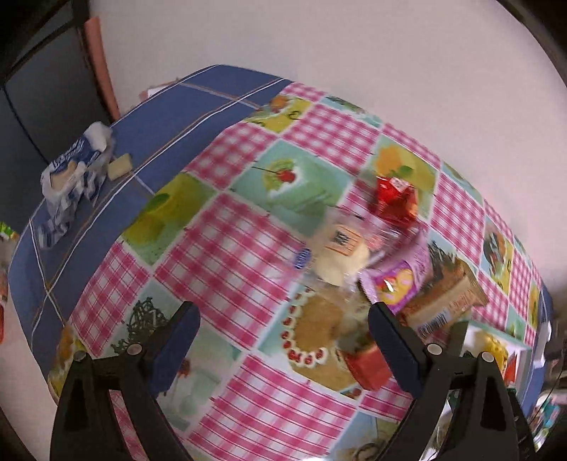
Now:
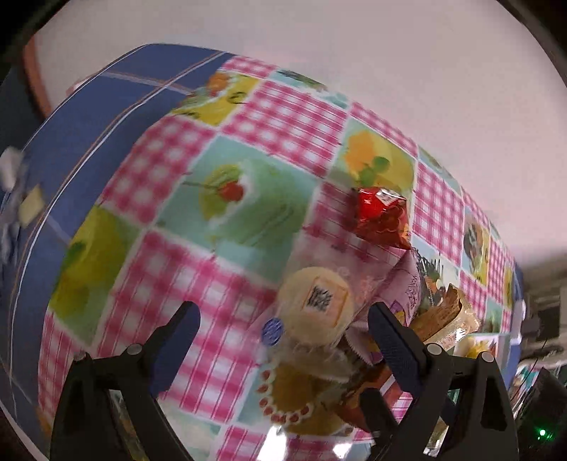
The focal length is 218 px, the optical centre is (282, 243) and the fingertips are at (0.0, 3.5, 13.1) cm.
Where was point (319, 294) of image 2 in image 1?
[340, 235]
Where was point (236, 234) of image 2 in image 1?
[287, 203]
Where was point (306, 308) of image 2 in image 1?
[330, 243]
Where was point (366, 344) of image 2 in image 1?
[377, 288]
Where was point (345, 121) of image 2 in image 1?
[378, 137]
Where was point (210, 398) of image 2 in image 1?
[240, 321]
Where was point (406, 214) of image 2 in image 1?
[416, 199]
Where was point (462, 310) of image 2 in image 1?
[467, 279]
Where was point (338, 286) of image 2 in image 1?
[355, 234]
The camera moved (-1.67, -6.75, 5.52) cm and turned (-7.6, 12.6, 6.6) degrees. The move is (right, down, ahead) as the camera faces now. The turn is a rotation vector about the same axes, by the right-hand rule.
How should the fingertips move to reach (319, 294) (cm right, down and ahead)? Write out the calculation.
Same point in image 1: (340, 235)
Lens distortion: small
Without the rotation = (340, 235) rotated by (7.6, -12.6, -6.6) degrees = (288, 203)
Parallax in y = 203 - 294 = -91 px
Pixels from centre = 203 - 243 = -40 px
Depth = (focal length · move down - pixels from centre · move ahead) / parallax = (218 · (-6.75) - (-40) · 5.52) / (-91) = (-1471.5 - (-220.8)) / (-91) = -1250.7 / (-91) = 13.7 cm
Right of the camera = (x - centre x) · depth / focal length = (319 - 282) · 13.7 / 218 = 2.3 cm
Down from the camera = (y - centre y) · depth / focal length = (294 - 243) · 13.7 / 218 = 3.2 cm
Offset = (right, down, depth) - fingertips = (2.3, 3.2, 13.7) - (0.0, 3.5, 13.1) = (2.3, -0.3, 0.6) cm
Would the fingertips close on that exact spot? maybe
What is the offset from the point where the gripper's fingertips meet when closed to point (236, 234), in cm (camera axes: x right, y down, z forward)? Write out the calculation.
Same point in image 1: (287, 203)
Lens distortion: small
Without the rotation = (287, 203) rotated by (7.6, -12.6, -6.6) degrees = (231, 173)
Parallax in y = 173 - 234 = -61 px
Pixels from centre = 173 - 243 = -70 px
Depth = (focal length · move down - pixels from centre · move ahead) / parallax = (218 · (-6.75) - (-70) · 5.52) / (-61) = (-1471.5 - (-386.4)) / (-61) = -1085.1 / (-61) = 17.8 cm
Right of the camera = (x - centre x) · depth / focal length = (236 - 282) · 17.8 / 218 = -3.8 cm
Down from the camera = (y - centre y) · depth / focal length = (234 - 243) · 17.8 / 218 = -0.7 cm
Offset = (right, down, depth) - fingertips = (-3.8, -0.7, 17.8) - (0.0, 3.5, 13.1) = (-3.8, -4.2, 4.7) cm
Would the fingertips close on that exact spot? no
